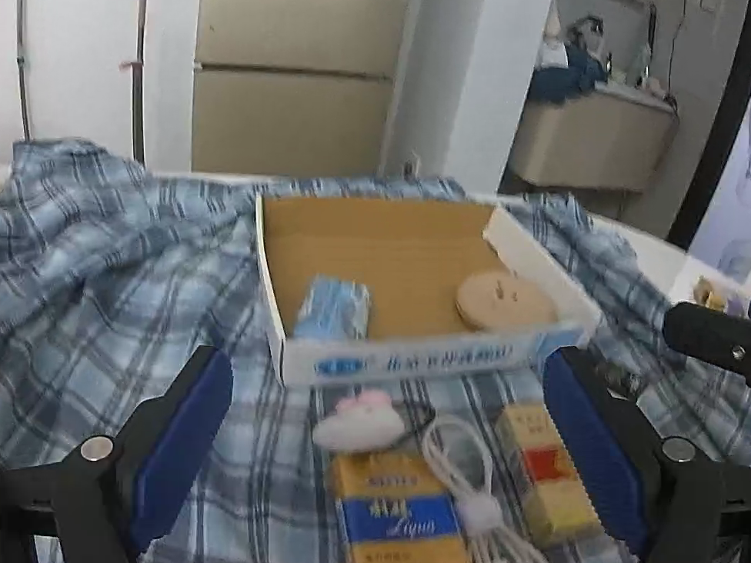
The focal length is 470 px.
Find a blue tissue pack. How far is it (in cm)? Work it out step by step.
Location: (335, 310)
Opposite edges: (300, 306), (369, 312)
Size in pixels = sqrt((369 - 300)^2 + (312 - 306)^2) = 69 px
Real size: about 4.7 cm
Distance from the camera = focal length * real size / size in pixels = 470 * 4.7 / 69 = 32.0 cm
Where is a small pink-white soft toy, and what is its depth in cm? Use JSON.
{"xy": [358, 418], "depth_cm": 21.8}
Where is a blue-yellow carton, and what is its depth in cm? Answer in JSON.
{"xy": [401, 521], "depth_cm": 18.8}
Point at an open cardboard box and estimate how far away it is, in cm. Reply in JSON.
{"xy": [412, 365], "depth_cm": 28.7}
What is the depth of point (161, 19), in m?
1.350
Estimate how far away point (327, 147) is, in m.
1.261
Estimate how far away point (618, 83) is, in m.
1.732
